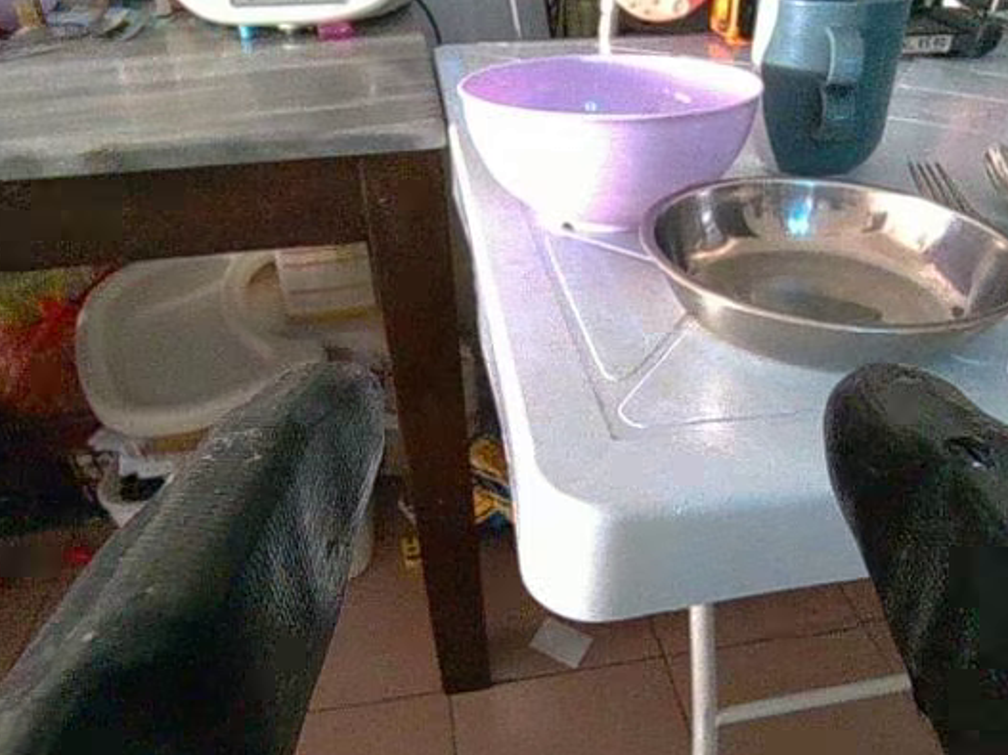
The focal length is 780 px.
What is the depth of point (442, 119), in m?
0.57
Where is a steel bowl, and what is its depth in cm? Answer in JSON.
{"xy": [832, 276], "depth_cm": 31.8}
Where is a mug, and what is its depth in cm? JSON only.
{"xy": [838, 37], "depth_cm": 37.8}
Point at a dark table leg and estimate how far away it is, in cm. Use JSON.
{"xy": [404, 186], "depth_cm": 58.2}
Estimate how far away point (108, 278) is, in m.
1.18
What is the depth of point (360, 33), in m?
0.85
